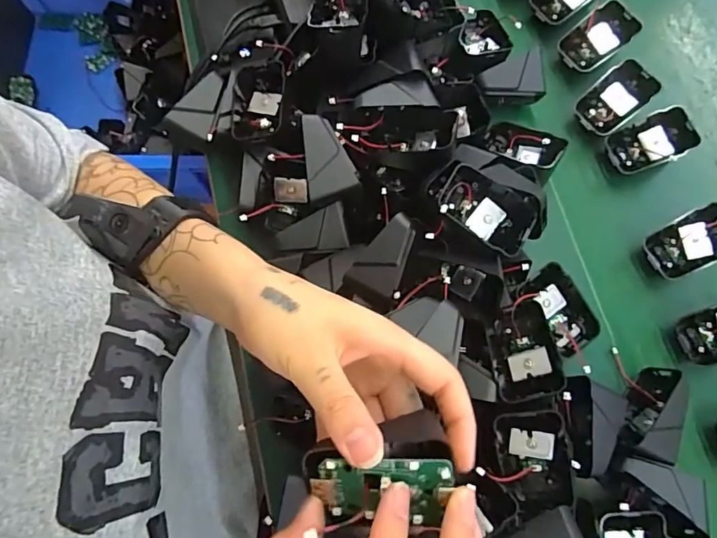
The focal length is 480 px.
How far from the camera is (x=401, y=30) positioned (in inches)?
15.25

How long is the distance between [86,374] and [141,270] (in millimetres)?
93

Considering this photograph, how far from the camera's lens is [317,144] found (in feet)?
1.19

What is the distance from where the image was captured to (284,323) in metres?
0.23

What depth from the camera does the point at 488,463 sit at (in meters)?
0.31

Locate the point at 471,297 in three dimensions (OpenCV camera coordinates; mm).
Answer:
(84, 21, 353)

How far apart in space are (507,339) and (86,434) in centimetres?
26.6

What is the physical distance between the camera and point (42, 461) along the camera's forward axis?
0.673 feet

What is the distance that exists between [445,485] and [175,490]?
0.17 m

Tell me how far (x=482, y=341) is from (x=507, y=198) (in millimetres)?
113

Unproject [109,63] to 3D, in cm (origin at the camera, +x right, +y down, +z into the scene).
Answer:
(-43.4, -35.9, 86.0)

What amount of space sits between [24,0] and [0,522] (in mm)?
961

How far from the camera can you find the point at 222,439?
39.5 cm

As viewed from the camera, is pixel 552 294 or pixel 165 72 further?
pixel 165 72

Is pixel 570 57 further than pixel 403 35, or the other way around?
pixel 570 57

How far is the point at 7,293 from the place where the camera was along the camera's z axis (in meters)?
0.20

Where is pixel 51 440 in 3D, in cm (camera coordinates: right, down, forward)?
(-13.0, 7.3, 21.0)

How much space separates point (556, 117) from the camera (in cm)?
45.5

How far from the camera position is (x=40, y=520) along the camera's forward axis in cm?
19.9

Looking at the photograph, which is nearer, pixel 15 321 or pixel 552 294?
pixel 15 321

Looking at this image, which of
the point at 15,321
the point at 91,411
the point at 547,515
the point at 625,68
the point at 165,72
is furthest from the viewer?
the point at 165,72

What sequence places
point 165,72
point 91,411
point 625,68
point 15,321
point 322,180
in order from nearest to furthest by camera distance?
point 15,321, point 91,411, point 322,180, point 625,68, point 165,72

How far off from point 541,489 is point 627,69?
366 millimetres
